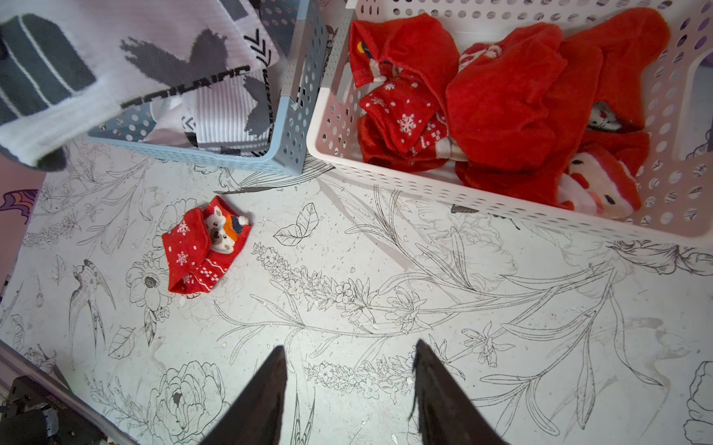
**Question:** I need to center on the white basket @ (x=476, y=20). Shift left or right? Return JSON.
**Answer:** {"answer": "right"}

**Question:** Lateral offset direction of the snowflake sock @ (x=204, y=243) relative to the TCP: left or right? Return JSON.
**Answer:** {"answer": "left"}

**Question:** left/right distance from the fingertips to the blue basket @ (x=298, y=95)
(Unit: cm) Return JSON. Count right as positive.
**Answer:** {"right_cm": -5.7}

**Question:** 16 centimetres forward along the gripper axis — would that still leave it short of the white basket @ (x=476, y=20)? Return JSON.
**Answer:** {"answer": true}

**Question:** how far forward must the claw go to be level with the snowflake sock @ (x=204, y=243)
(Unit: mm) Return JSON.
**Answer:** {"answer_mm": 208}

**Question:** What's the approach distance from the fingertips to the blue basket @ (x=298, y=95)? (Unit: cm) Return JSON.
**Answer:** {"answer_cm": 23.1}

